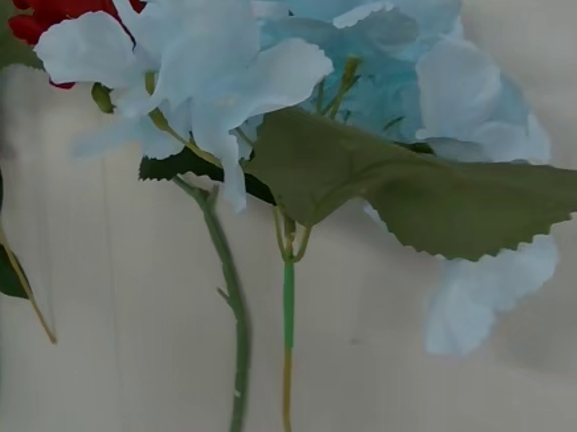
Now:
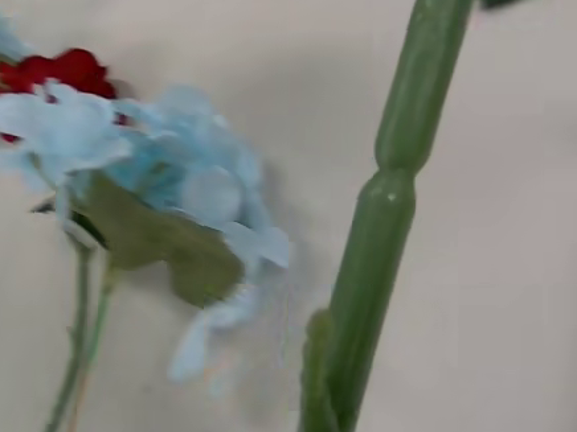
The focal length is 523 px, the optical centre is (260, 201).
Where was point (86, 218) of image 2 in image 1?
[244, 173]
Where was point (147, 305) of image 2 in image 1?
[319, 244]
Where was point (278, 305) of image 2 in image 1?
hidden
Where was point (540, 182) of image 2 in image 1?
out of view
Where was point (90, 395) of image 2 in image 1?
[277, 359]
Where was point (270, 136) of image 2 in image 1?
out of view
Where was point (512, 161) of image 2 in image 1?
out of view
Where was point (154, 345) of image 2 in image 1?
[346, 289]
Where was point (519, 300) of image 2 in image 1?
out of view
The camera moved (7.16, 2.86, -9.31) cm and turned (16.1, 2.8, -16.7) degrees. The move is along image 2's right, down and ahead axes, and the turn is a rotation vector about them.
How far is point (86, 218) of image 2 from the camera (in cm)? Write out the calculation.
Same point in image 1: (244, 173)
Lens distortion: small
Corrected for the turn = (244, 173) rotated by (-16.1, -2.8, 16.7) degrees = (205, 313)
Parallax in x = 205 - 86 = 119 px
Pixels from centre = 205 - 260 = -55 px
Depth = (focal length * move right - pixels from centre * move ahead) / parallax = (523 * 7.16 - (-55) * (-9.31)) / 119 = (3744.68 - 512.05) / 119 = 3232.63 / 119 = 27.2 cm
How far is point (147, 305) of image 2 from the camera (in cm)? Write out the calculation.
Same point in image 1: (319, 244)
Lens distortion: small
Corrected for the turn = (319, 244) rotated by (-16.1, -2.8, 16.7) degrees = (258, 410)
Parallax in x = 258 - 147 = 111 px
Pixels from centre = 258 - 260 = -2 px
Depth = (focal length * move right - pixels from centre * move ahead) / parallax = (523 * 7.16 - (-2) * (-9.31)) / 111 = (3744.68 - 18.62) / 111 = 3726.06 / 111 = 33.6 cm
